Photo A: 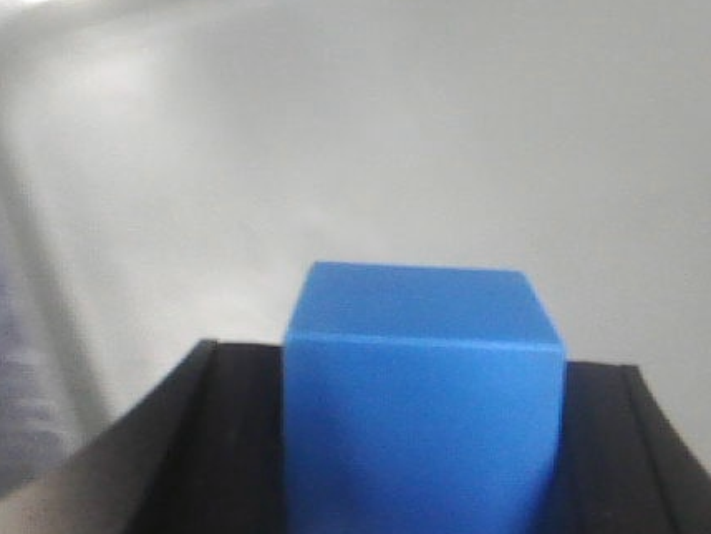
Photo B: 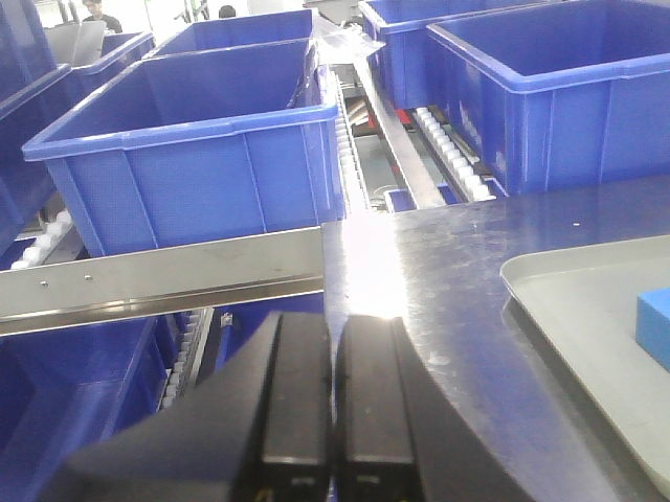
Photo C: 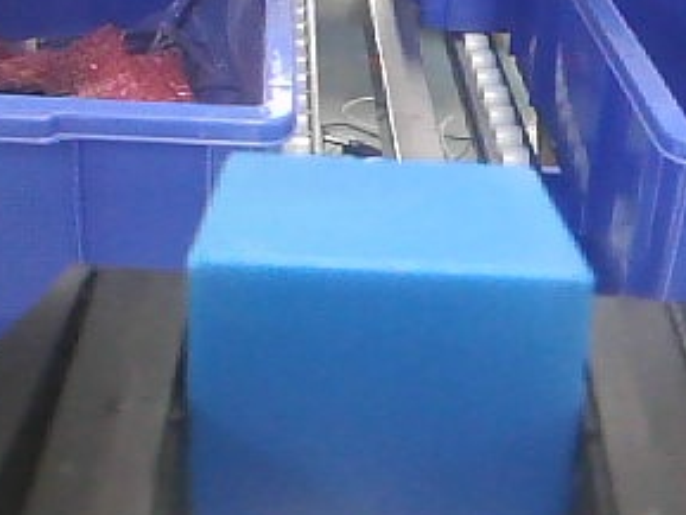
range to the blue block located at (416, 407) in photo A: 0.10m
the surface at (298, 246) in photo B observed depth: 0.63m
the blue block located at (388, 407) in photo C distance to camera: 0.10m
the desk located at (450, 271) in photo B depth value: 0.46m
